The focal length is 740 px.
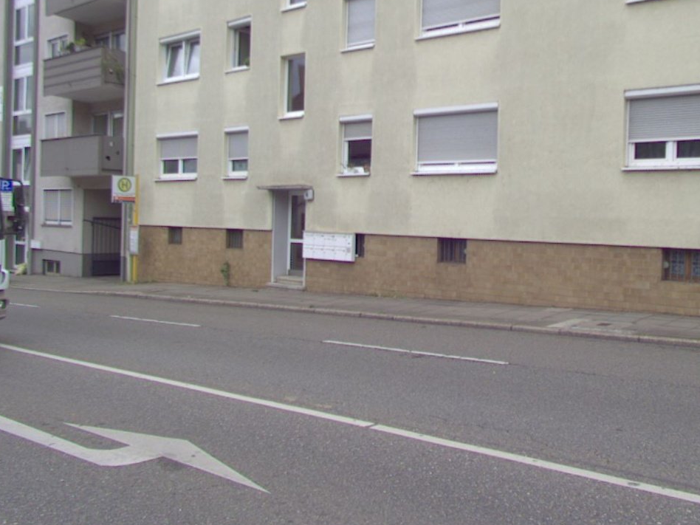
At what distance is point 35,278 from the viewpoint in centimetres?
2870

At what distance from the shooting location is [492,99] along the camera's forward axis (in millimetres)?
14541

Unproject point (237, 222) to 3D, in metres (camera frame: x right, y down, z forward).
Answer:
(-3.03, -1.07, 20.47)

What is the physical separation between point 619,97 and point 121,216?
788 inches

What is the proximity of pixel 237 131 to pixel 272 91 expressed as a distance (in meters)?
1.72

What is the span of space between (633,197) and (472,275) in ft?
12.5

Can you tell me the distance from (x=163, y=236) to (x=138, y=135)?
11.1 feet

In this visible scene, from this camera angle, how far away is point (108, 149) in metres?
24.2

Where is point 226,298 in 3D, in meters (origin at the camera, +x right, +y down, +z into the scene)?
(-2.99, 0.84, 18.47)

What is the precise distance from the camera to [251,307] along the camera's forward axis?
16557mm

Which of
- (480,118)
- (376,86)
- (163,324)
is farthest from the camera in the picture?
(376,86)

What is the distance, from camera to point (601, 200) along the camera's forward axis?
1296cm

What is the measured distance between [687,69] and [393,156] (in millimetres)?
6628

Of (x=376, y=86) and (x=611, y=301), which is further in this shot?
(x=376, y=86)

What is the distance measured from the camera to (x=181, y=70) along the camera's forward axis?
886 inches

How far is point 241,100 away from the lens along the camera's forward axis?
2027 centimetres

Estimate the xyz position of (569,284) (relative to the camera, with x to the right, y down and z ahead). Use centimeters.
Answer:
(412, 41, 1351)

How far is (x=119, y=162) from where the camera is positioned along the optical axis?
963 inches

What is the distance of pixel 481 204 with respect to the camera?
14836mm

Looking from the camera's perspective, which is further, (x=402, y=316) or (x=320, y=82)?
(x=320, y=82)

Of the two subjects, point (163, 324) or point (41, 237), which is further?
point (41, 237)

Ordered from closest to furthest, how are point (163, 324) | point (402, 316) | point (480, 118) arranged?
point (163, 324) → point (402, 316) → point (480, 118)

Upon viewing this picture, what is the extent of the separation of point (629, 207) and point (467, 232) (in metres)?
3.53
